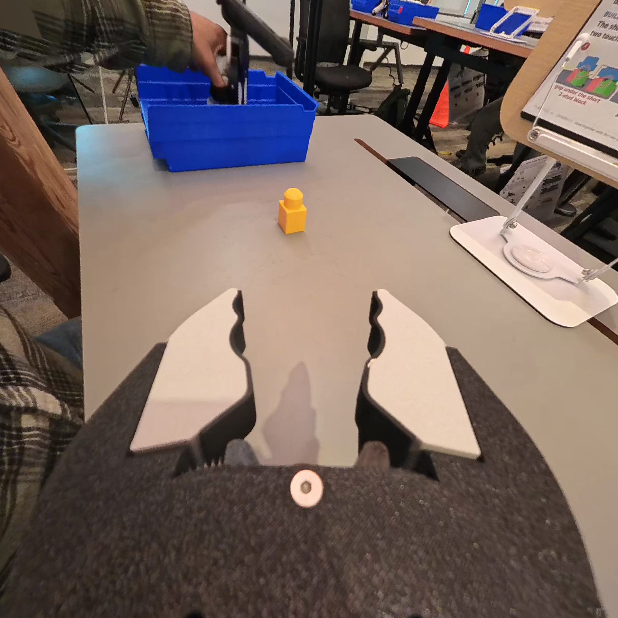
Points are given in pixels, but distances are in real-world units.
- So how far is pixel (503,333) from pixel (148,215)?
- approx. 515 millimetres
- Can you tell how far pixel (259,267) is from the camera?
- approx. 347 millimetres
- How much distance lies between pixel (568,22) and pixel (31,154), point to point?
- approx. 927 millimetres
